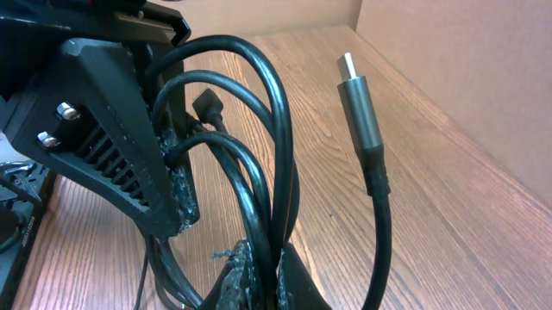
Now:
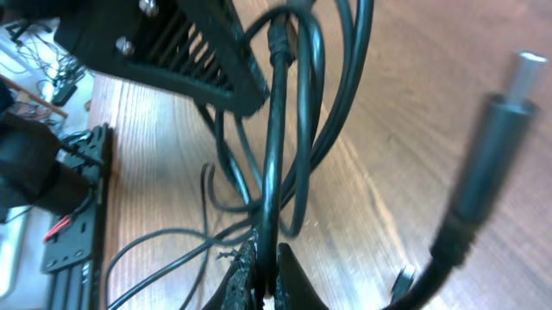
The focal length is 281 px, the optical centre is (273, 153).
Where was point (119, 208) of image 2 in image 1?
[46, 252]
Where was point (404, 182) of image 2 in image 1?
[339, 259]
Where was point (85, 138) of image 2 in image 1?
[26, 169]
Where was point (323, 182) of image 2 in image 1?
hidden
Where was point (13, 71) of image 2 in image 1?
out of view
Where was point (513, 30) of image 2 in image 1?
[437, 136]
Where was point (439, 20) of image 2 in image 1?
[383, 115]
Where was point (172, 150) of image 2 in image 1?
hidden
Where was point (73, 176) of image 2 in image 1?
[1, 212]
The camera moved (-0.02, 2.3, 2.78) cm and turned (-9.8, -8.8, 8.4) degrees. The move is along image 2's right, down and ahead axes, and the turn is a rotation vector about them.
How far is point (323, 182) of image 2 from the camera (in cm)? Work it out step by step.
In image 1: hidden, so can't triangulate
Estimated depth ~ 36.3 cm
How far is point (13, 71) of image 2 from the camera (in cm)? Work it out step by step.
In image 1: out of view, so can't triangulate
Estimated depth ~ 260.2 cm
